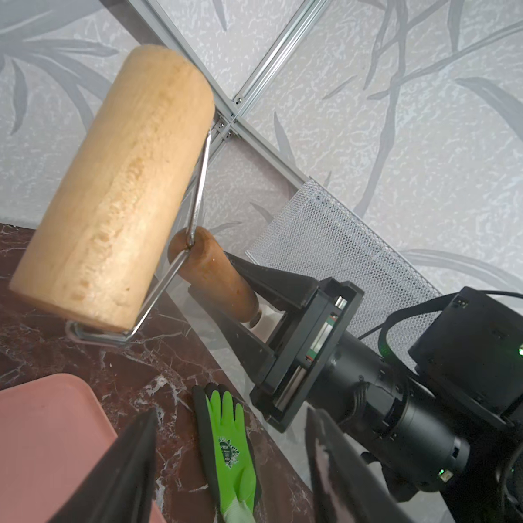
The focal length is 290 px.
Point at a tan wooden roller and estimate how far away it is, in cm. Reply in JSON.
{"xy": [87, 266], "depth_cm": 9.4}
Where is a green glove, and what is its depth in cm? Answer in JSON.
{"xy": [221, 422], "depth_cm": 47.3}
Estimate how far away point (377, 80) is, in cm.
59.0
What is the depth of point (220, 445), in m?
0.43
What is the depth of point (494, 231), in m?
0.50
